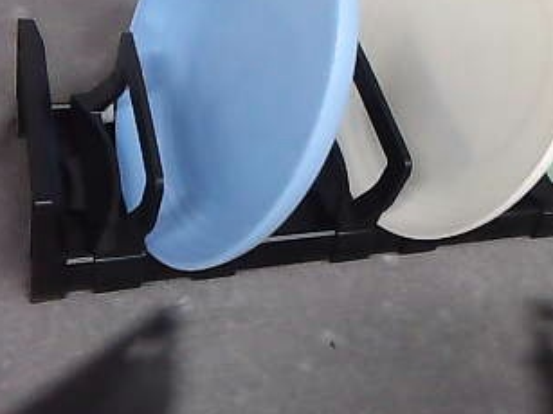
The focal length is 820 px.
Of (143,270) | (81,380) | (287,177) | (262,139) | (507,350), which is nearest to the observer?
(81,380)

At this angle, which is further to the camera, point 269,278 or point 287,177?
point 269,278

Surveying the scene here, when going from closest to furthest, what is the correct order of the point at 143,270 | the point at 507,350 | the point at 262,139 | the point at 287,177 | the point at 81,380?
the point at 81,380
the point at 287,177
the point at 262,139
the point at 143,270
the point at 507,350

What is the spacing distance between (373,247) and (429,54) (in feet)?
0.394

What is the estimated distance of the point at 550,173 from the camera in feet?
1.696

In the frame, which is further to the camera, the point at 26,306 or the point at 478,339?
the point at 478,339

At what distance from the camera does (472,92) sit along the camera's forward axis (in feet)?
1.474

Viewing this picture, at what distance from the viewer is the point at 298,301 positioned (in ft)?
1.487

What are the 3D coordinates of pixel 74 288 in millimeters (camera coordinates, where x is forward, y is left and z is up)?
(429, 100, -40)

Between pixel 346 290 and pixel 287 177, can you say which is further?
pixel 346 290

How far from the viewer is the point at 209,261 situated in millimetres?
380

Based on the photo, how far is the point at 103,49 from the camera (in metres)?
0.535

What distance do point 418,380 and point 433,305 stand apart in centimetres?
4.9

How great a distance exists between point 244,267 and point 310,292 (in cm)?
3.9

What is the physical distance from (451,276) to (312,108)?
179 mm

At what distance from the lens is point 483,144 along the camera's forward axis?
0.436 m

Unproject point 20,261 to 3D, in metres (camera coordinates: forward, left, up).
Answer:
(0.436, 0.128, -0.027)

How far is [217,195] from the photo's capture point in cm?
42.6

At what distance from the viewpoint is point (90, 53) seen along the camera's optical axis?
0.530 metres

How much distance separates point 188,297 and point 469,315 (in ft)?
0.525

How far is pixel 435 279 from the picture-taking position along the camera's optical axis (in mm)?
481

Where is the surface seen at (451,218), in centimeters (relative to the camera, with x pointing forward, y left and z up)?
(42.3, -9.1, -0.6)

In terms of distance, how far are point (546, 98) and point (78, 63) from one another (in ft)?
0.951
